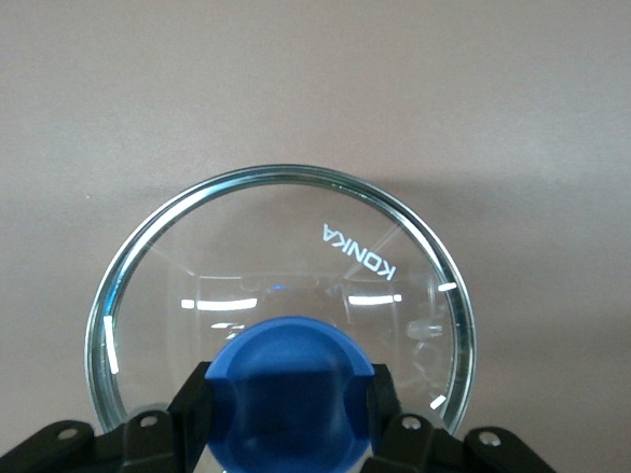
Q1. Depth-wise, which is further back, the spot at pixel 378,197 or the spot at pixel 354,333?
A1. The spot at pixel 354,333

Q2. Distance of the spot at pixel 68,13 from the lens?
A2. ~10.9 inches

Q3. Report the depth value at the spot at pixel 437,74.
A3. ~11.6 inches

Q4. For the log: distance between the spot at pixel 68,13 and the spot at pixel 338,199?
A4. ~8.6 inches

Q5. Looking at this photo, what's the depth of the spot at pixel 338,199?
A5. ~11.2 inches

